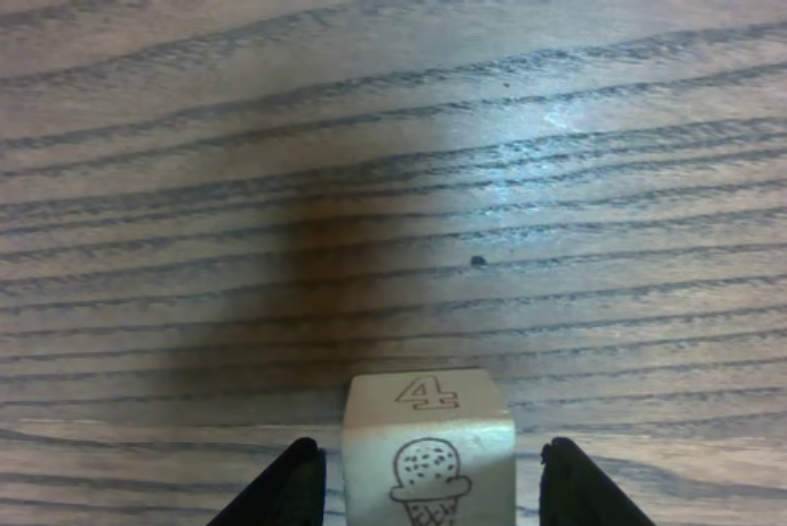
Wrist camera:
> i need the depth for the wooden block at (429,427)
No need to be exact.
0.09m
